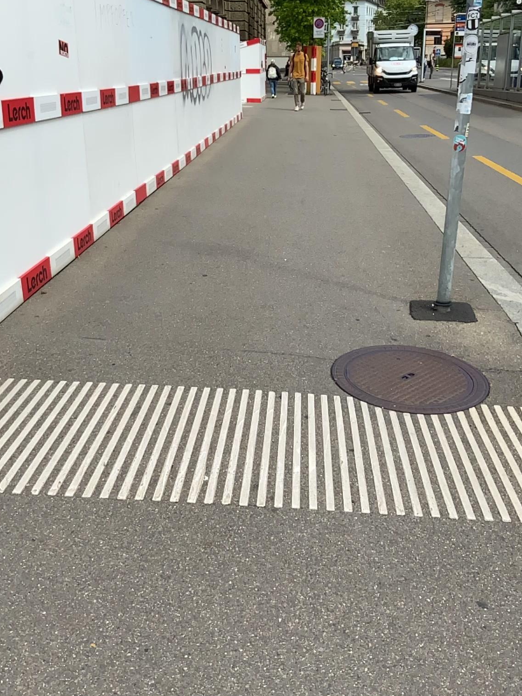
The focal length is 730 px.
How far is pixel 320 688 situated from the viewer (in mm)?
1841

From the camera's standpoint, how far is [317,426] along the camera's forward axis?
10.2 feet

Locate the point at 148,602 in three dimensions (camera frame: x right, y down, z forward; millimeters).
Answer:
(-316, 714, 2117)

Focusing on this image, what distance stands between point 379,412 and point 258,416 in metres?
0.54

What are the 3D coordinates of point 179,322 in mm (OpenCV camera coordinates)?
(-460, -141, 4164)

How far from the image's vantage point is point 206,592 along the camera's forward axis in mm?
2165

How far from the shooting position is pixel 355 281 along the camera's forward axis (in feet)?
15.9

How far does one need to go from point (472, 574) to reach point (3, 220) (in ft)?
10.2

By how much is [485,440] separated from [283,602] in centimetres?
130

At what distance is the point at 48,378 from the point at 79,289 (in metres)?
1.29

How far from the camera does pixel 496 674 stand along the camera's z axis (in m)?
1.90

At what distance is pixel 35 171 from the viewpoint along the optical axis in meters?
4.52

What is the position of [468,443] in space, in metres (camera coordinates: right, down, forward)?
(0.85, 0.39, 3.01)

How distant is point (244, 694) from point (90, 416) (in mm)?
1587

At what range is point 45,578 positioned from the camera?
2.21 m

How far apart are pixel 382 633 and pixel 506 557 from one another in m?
0.56

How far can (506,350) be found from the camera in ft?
12.9

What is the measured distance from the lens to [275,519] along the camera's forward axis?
2.51 m
